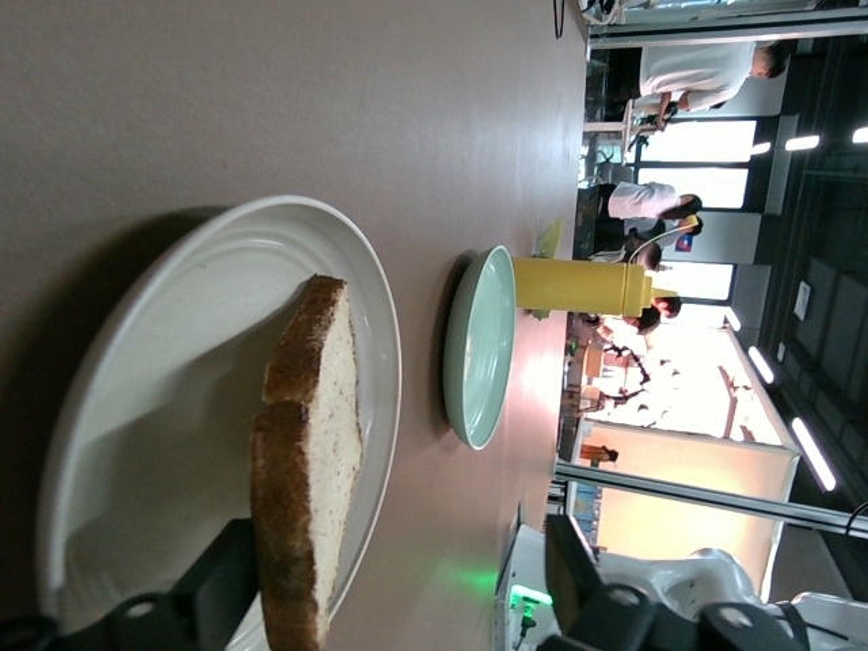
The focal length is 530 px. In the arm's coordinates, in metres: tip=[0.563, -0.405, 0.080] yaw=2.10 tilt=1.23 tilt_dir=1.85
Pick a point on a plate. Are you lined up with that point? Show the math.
Plate: at (176, 408)
Going straight down, the gripper lands at: (337, 513)
Offset right in the picture ≈ -0.006 m
Offset up in the picture ≈ 0.032 m
Picture right, in the arm's axes = (cos(yaw), sin(yaw)) = (cos(2.10), sin(2.10)) = (-0.505, 0.863)
Picture up, in the arm's axes = (-sin(yaw), cos(yaw)) = (-0.863, -0.505)
Move = offset right · picture right + offset up · picture up = -0.006 · (-0.505, 0.863) + 0.032 · (-0.863, -0.505) = (-0.025, -0.021) m
New position = tip + move = (0.563, -0.405) + (-0.025, -0.021) = (0.538, -0.426) m
Length of the move = √((-0.025)² + (-0.021)²) = 0.033 m
Lined up (within 0.02 m)? 0.033 ≥ 0.02, so no
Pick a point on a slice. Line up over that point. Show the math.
Slice: at (304, 460)
Going straight down, the gripper lands at: (337, 513)
Offset right in the picture ≈ -0.025 m
Offset up in the picture ≈ 0.037 m
Picture right, in the arm's axes = (cos(yaw), sin(yaw)) = (cos(2.10), sin(2.10)) = (-0.505, 0.863)
Picture up, in the arm's axes = (-sin(yaw), cos(yaw)) = (-0.863, -0.505)
Move = offset right · picture right + offset up · picture up = -0.025 · (-0.505, 0.863) + 0.037 · (-0.863, -0.505) = (-0.019, -0.040) m
New position = tip + move = (0.563, -0.405) + (-0.019, -0.040) = (0.544, -0.445) m
Length of the move = √((-0.019)² + (-0.040)²) = 0.044 m
Lined up already (within 0.02 m)? 0.044 ≥ 0.02, so no
